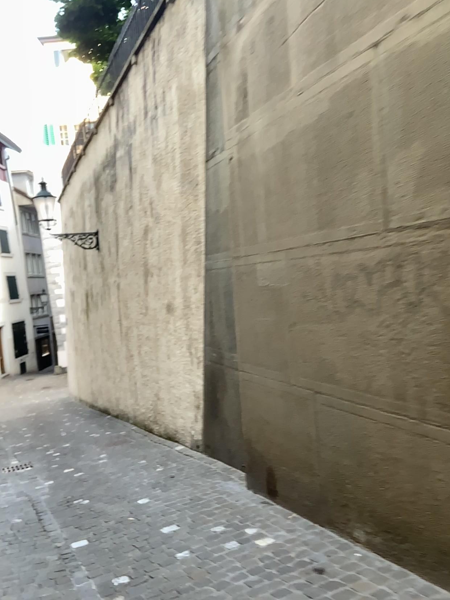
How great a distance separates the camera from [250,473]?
471 cm

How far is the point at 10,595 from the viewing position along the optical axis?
3146 millimetres

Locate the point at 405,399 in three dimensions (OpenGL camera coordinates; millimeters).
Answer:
(873, -482, -2820)

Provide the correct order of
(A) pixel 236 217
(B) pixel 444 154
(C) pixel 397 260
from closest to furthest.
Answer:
(B) pixel 444 154
(C) pixel 397 260
(A) pixel 236 217

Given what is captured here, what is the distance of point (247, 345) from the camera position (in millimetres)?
4553

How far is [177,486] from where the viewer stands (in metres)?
4.91

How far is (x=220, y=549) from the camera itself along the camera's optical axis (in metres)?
3.40

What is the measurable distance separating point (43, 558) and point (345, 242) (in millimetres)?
2704

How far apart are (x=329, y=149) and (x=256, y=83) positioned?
1087 mm

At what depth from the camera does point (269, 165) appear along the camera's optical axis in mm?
3896

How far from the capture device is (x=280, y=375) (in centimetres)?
401

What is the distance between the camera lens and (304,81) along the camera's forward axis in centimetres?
340

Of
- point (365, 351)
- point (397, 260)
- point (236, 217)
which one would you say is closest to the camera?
point (397, 260)

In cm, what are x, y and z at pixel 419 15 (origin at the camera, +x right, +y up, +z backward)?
(84, 122, -253)

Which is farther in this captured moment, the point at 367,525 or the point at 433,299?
the point at 367,525

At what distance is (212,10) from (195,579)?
13.7 feet

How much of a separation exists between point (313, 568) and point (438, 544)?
0.65m

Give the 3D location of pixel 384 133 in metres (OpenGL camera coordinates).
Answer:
(0.76, 0.79, -2.80)

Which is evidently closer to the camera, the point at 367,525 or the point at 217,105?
the point at 367,525

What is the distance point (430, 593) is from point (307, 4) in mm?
3092

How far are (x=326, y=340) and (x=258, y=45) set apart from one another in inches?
80.1

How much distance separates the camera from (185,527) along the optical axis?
386 cm

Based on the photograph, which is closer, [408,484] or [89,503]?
[408,484]
